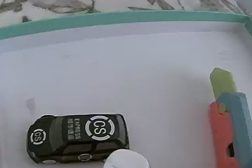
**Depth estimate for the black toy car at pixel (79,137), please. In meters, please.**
Roughly 0.154 m.

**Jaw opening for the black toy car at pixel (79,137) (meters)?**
Roughly 0.033 m.

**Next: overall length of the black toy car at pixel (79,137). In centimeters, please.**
Roughly 7.1 cm.

